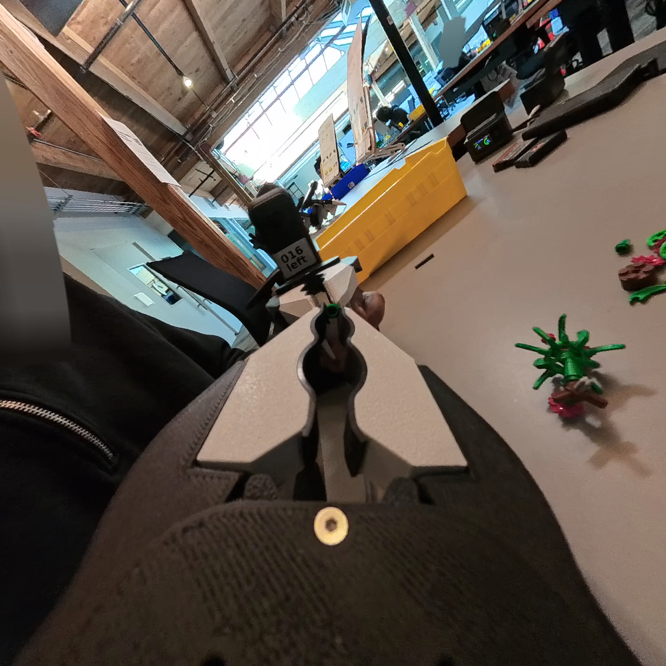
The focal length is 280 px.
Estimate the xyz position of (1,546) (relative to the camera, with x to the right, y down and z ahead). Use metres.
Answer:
(-0.167, 0.108, 0.141)

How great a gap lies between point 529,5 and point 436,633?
2890mm

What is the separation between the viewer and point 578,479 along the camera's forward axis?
0.438 feet

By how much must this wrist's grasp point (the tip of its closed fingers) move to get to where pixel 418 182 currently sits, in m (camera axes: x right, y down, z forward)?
(0.146, -0.242, 0.324)

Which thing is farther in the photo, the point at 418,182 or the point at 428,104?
the point at 428,104

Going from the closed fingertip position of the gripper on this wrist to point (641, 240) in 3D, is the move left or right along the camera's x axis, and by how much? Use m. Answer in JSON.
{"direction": "right", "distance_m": 0.223}

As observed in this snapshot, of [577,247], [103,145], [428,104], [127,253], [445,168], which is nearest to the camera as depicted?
[577,247]

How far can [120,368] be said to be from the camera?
0.892 feet

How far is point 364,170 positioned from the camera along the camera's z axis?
1.908 m

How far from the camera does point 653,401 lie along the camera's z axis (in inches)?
5.32

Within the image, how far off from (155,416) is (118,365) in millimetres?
63

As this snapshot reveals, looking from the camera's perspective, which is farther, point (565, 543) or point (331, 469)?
point (331, 469)

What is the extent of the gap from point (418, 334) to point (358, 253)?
26.7 centimetres

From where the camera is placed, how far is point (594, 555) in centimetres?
11.3

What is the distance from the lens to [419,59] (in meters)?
4.775

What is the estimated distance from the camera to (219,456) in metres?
0.065

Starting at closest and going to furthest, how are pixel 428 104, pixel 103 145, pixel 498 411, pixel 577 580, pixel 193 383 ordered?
pixel 577 580 → pixel 498 411 → pixel 193 383 → pixel 428 104 → pixel 103 145

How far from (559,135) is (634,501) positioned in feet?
1.583

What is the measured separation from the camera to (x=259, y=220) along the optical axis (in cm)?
26.4

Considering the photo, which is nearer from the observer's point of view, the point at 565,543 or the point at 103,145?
the point at 565,543

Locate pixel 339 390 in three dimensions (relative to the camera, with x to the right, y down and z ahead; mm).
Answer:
(8, 68, 331)

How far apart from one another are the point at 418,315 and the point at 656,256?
18.6 centimetres

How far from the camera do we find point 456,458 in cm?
6.5

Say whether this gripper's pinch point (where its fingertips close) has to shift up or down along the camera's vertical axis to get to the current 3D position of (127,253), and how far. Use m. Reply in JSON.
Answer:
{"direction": "up", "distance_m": 1.283}

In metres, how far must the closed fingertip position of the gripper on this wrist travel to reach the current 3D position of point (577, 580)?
0.126

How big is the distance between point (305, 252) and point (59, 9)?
2489mm

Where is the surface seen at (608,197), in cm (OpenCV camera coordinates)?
(25.2, -12.4, 25.5)
